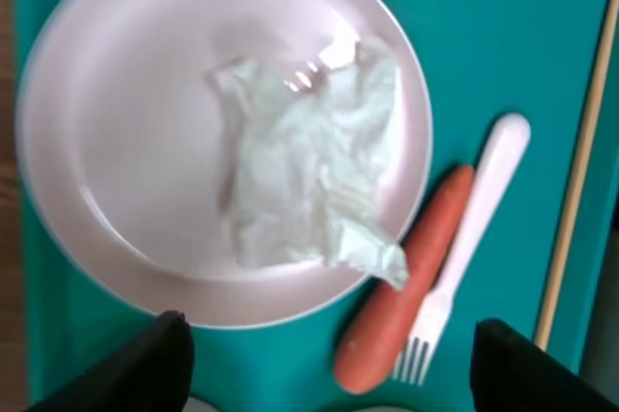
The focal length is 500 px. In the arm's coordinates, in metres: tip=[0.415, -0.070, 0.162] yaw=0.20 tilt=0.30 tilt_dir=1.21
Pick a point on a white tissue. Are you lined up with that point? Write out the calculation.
White tissue: pixel (317, 135)
Spot straight below the gripper: (280, 166)
Gap right in the image ≈ 0.018 m
Gap up in the image ≈ 0.015 m
Image right, in the arm's axes = (cos(yaw), sin(yaw)) = (cos(0.20), sin(0.20)) = (0.980, 0.199)
Image up, in the arm's axes = (-sin(yaw), cos(yaw)) = (-0.199, 0.980)
Move = gap right · image right + gap up · image up = 0.018 · (0.980, 0.199) + 0.015 · (-0.199, 0.980) = (0.015, 0.018) m
Goal = tip + move = (0.415, -0.070) + (0.015, 0.018) = (0.430, -0.052) m
Length of the move = √(0.015² + 0.018²) = 0.023 m
Lined up (within 0.02 m)? 0.023 ≥ 0.02, so no
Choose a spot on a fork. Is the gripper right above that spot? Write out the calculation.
Fork: pixel (508, 141)
Spot straight below the gripper: (280, 166)
Gap right in the image ≈ 0.119 m
Gap up in the image ≈ 0.010 m
Image right, in the arm's axes = (cos(yaw), sin(yaw)) = (cos(0.20), sin(0.20)) = (0.980, 0.199)
Image up, in the arm's axes = (-sin(yaw), cos(yaw)) = (-0.199, 0.980)
Move = gap right · image right + gap up · image up = 0.119 · (0.980, 0.199) + 0.010 · (-0.199, 0.980) = (0.115, 0.033) m
Goal = tip + move = (0.415, -0.070) + (0.115, 0.033) = (0.530, -0.037) m
Length of the move = √(0.115² + 0.033²) = 0.120 m
Lined up (within 0.02 m)? 0.120 ≥ 0.02, so no
